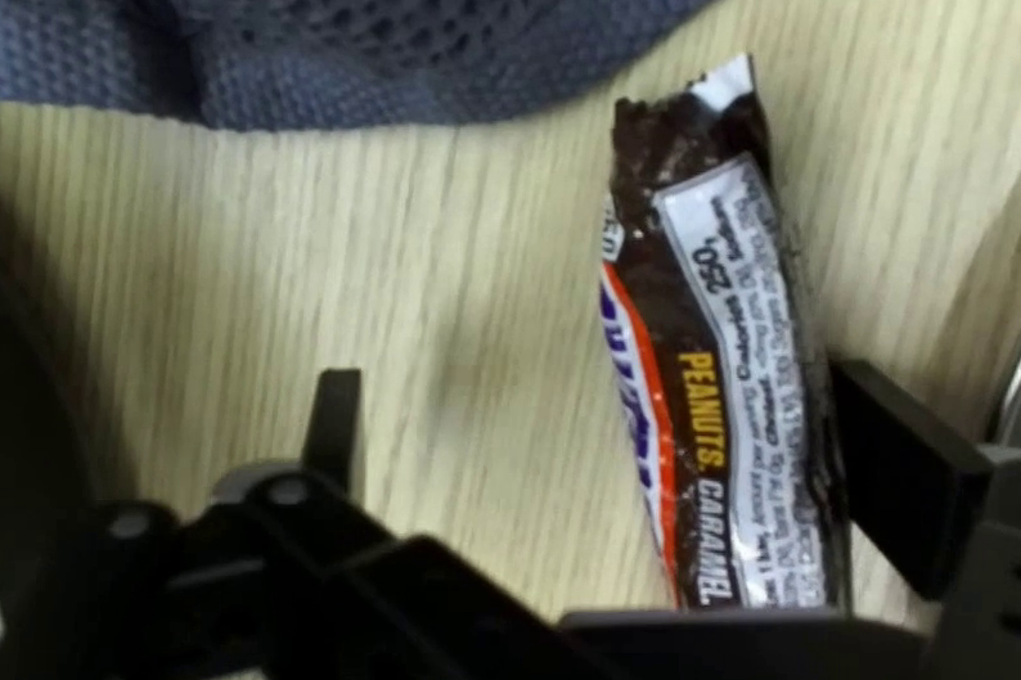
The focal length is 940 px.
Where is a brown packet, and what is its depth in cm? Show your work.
Position in the image: (711, 341)
Edge pixels: (618, 373), (810, 327)
Size in the image = sqrt((810 - 618)^2 + (373 - 327)^2) = 197 px
True size: about 3.0 cm
Depth = focal length * true size / size in the image = 940 * 3.0 / 197 = 14.3 cm
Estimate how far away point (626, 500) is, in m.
0.180
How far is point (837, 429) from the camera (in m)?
0.148
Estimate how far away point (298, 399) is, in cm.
19.4
